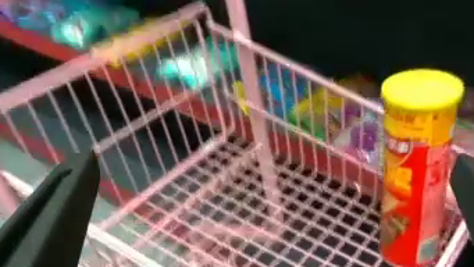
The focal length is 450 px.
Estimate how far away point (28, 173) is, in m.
1.541
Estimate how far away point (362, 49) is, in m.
0.973
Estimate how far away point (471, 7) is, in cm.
80.8
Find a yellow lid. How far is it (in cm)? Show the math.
Position in the image: (419, 89)
Edges: (381, 90), (463, 90)
Apparent span = 463 - 381 = 82 px
Actual span ≈ 6.9 cm
Distance from the camera = focal length × actual span / apparent span = 450 × 6.9 / 82 = 37.9 cm
